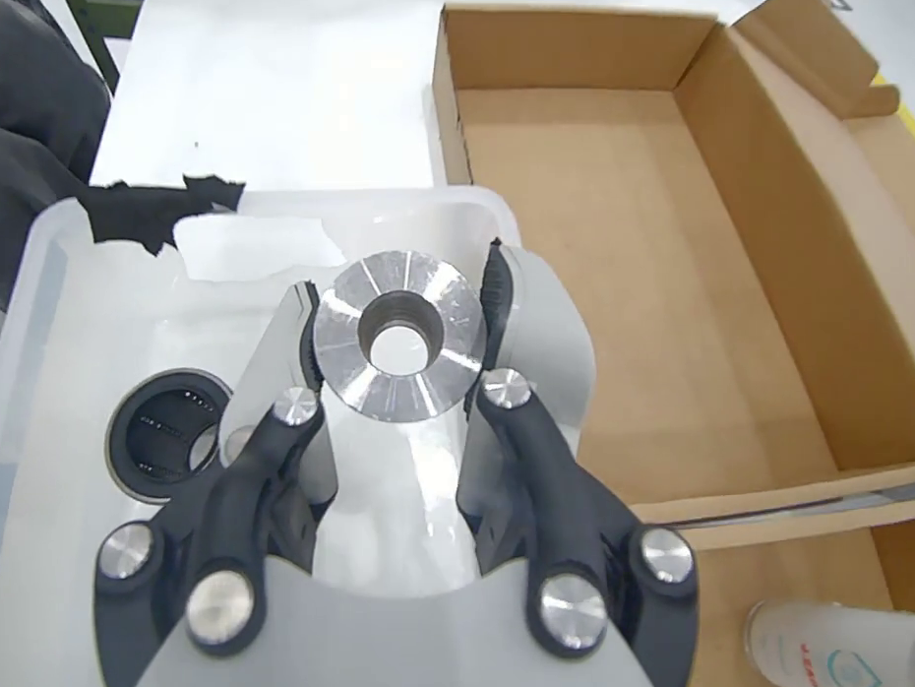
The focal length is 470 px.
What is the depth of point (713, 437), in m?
0.257
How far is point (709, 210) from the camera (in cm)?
33.0
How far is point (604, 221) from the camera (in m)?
0.320
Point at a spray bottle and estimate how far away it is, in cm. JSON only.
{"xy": [879, 670], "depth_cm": 14.5}
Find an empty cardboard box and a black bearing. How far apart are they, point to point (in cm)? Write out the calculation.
Empty cardboard box: pixel (639, 260), depth ≈ 30.7 cm
Black bearing: pixel (165, 426), depth ≈ 19.3 cm
Offset in the image plane ≈ 26.3 cm
Depth offset = 30.7 - 19.3 = 11.4 cm
Straight-line distance = √(offset in the image plane² + depth offset²) = √(26.3² + 11.4²) = 28.7 cm
